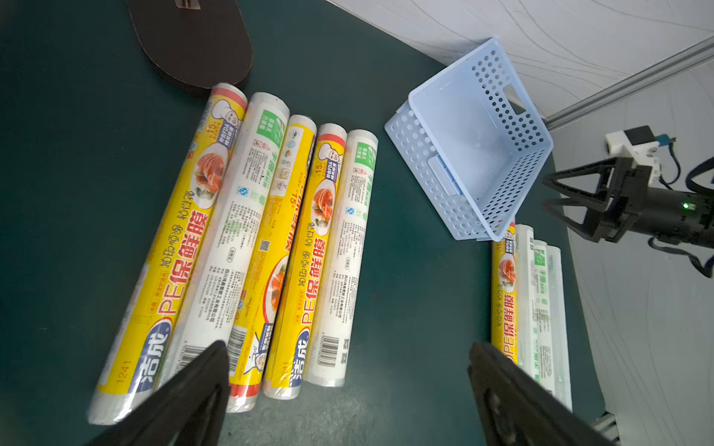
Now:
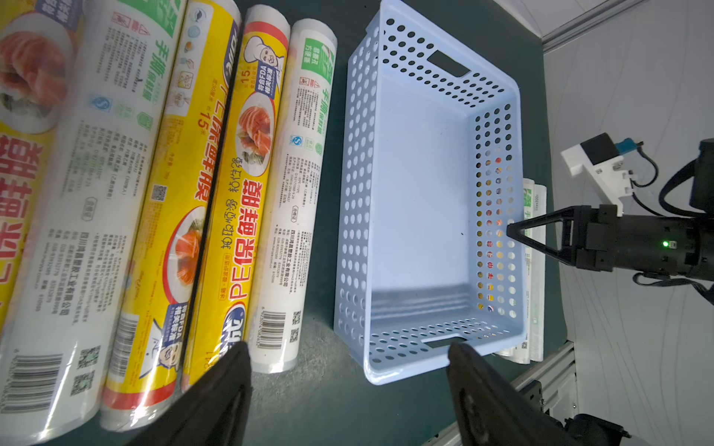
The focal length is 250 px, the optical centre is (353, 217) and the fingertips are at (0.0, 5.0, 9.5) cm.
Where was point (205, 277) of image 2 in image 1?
[286, 306]
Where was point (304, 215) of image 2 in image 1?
[354, 264]
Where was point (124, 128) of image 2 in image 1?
[252, 205]
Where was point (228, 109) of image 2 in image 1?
[306, 189]
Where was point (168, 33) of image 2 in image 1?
[278, 146]
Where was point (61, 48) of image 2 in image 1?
[223, 160]
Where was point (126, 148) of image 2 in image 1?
[252, 217]
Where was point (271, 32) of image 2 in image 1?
[335, 139]
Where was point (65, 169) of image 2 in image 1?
[221, 230]
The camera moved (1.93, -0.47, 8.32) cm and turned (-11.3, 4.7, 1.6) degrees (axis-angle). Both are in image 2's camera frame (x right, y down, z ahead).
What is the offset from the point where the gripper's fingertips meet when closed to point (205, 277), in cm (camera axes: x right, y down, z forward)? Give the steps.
Same point in image 1: (286, 306)
Lens distortion: small
With the camera's turn undone = (286, 306) rotated by (11.3, -4.7, -1.6) degrees = (269, 257)
Disparity in x = 269 − 205 = 64 px
Pixels from centre = 269 − 353 = -84 px
Depth = (focal length × move right − pixels from centre × move ahead) ÷ disparity = (250 × 1.93 − (-84) × 8.32) ÷ 64 = (482.5 − (-698.88)) ÷ 64 = 1181.38 ÷ 64 = 18.5 cm
Right of the camera ≈ -11.0 cm
Down from the camera ≈ 4.1 cm
From the fingertips = (right, down, depth) − fingertips = (-11.0, 4.1, 18.5) − (0.0, 5.0, 9.5) = (-11.0, -0.9, 9.0) cm
Is that point where the fingertips would close? no
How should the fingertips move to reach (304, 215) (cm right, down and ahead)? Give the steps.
Same point in image 1: (354, 264)
Lens distortion: small
With the camera's turn undone = (354, 264) rotated by (11.3, -4.7, -1.6) degrees = (334, 214)
Disparity in x = 334 − 304 = 30 px
Pixels from centre = 334 − 353 = -19 px
Depth = (focal length × move right − pixels from centre × move ahead) ÷ disparity = (250 × 1.93 − (-19) × 8.32) ÷ 30 = (482.5 − (-158.08)) ÷ 30 = 640.58 ÷ 30 = 21.4 cm
Right of the camera = (x − centre x) × depth ÷ focal length = (304 − 353) × 21.4 ÷ 250 = -4.2 cm
Down from the camera = (y − centre y) × depth ÷ focal length = (215 − 217) × 21.4 ÷ 250 = -0.2 cm
From the fingertips = (right, down, depth) − fingertips = (-4.2, -0.2, 21.4) − (0.0, 5.0, 9.5) = (-4.2, -5.2, 11.9) cm
Is that point where the fingertips would close? no
